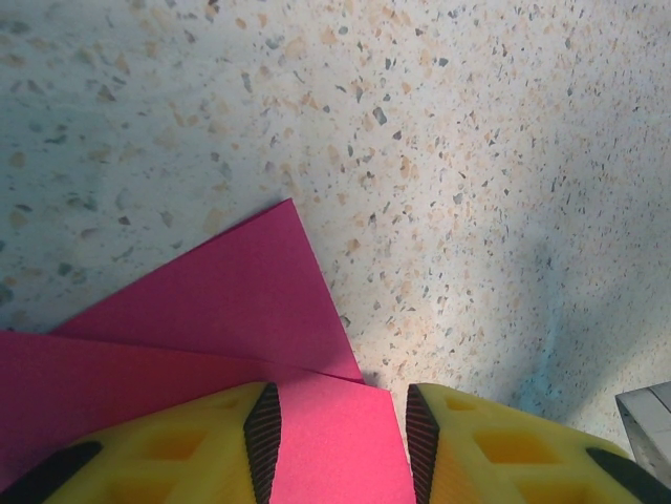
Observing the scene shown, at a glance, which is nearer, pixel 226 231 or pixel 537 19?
pixel 226 231

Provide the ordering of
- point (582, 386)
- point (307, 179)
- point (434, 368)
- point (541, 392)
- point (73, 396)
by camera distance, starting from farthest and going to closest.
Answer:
point (582, 386) → point (541, 392) → point (434, 368) → point (307, 179) → point (73, 396)

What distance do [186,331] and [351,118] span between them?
0.195ft

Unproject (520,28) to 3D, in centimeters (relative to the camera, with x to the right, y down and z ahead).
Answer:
(6.0, -7.2, 13.1)

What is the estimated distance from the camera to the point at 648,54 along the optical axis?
201 millimetres

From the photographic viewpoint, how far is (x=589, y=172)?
7.15 inches

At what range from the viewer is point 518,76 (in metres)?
0.135

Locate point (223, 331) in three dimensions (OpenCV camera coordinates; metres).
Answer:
(-0.023, 0.016, 0.083)

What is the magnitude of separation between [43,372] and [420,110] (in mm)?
100

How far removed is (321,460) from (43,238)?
8.2 centimetres

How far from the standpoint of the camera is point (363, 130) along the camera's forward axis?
0.098 m

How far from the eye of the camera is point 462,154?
0.123 m

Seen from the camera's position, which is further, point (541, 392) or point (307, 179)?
point (541, 392)

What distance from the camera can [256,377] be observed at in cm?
8.9

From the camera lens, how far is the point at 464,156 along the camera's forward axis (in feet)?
0.408

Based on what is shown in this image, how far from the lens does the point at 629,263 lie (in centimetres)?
23.5

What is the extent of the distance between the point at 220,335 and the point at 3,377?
0.114 feet
